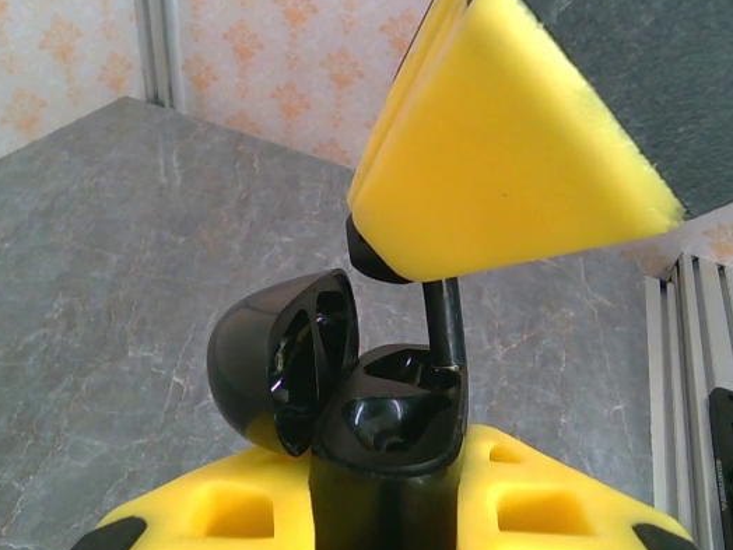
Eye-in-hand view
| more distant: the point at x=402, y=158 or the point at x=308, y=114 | point at x=308, y=114 |
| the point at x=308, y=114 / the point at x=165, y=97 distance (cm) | 22 |
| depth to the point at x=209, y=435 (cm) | 39 |
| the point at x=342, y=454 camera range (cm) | 7 |
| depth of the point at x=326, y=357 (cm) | 9 |
